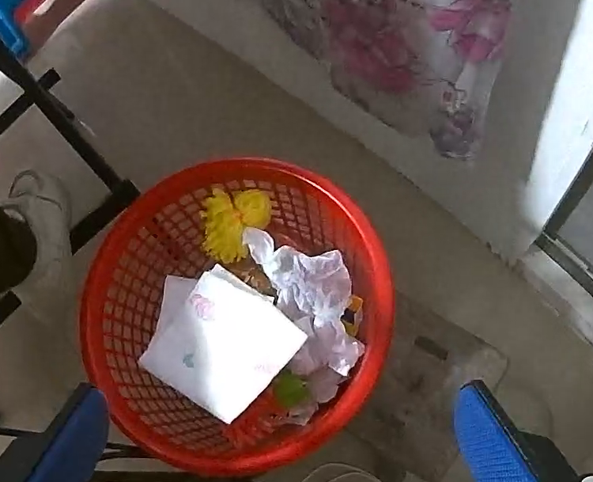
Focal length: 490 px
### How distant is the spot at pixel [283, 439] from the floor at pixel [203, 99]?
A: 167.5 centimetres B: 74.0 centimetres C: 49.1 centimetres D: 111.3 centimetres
B

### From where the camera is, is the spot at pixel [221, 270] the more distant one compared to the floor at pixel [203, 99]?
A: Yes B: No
B

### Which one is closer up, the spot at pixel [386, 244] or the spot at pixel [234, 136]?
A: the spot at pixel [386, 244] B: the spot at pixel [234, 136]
A

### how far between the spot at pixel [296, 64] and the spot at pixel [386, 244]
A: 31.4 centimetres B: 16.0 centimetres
A

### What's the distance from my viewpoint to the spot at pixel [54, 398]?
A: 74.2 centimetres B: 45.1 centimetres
A

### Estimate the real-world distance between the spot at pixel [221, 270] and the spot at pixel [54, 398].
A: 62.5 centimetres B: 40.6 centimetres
A

